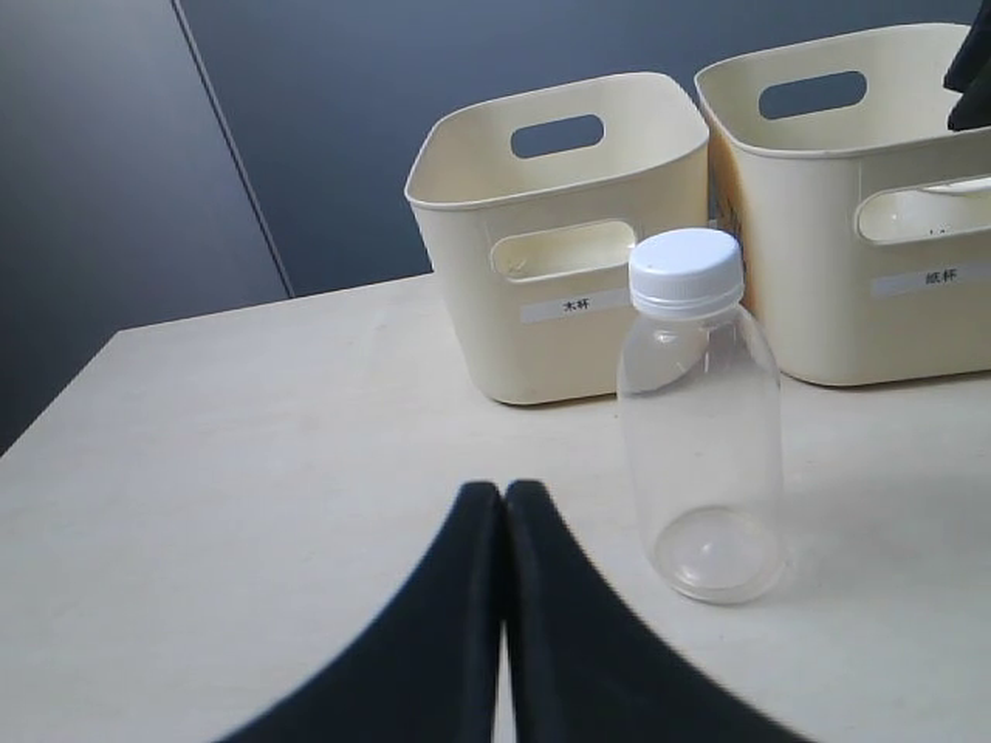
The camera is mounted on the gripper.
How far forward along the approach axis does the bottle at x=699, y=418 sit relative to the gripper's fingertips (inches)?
Estimated 6.7 inches.

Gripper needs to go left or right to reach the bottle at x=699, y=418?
Looks like right.

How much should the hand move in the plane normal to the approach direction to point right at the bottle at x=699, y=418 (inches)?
Shift 3.1 inches to the right and 2.5 inches down.

